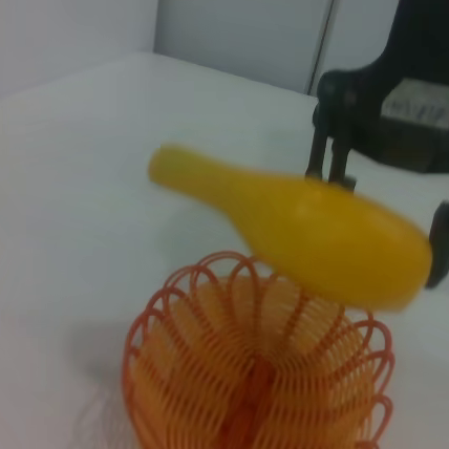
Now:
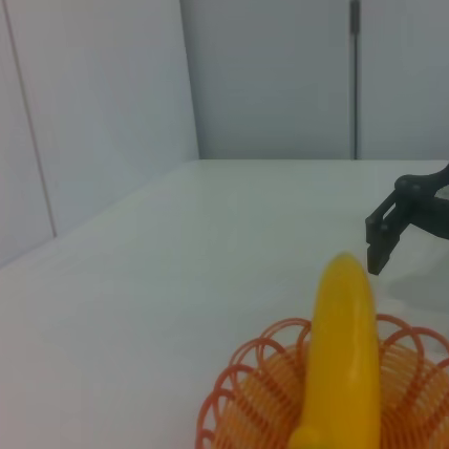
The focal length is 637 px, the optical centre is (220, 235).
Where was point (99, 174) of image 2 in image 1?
[48, 43]
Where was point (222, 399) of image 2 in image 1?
[152, 318]
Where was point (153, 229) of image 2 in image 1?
[96, 117]
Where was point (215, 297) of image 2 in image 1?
[151, 206]
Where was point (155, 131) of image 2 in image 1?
[116, 11]
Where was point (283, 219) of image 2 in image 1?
[230, 140]
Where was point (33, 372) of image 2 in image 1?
out of view
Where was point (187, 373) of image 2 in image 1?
[112, 279]
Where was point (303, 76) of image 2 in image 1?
out of view
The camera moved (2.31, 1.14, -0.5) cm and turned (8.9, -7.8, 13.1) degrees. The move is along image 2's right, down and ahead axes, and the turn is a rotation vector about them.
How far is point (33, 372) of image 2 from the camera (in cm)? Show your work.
In image 1: out of view, so can't triangulate
Estimated depth ≈ 43.9 cm
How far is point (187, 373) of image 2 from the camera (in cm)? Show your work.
In image 1: (112, 279)
Lens distortion: small
Without the rotation = (112, 279) rotated by (-8.9, 7.8, -13.1) degrees = (222, 392)
Shift in x = 222 − 187 = 35 px
Pixels from centre = 222 − 220 = 2 px
Depth = (focal length × move right − pixels from centre × move ahead) ÷ shift = (637 × 2.31 − 2 × (-0.5)) ÷ 35 = (1471.47 − (-1)) ÷ 35 = 1472.47 ÷ 35 = 42.1 cm
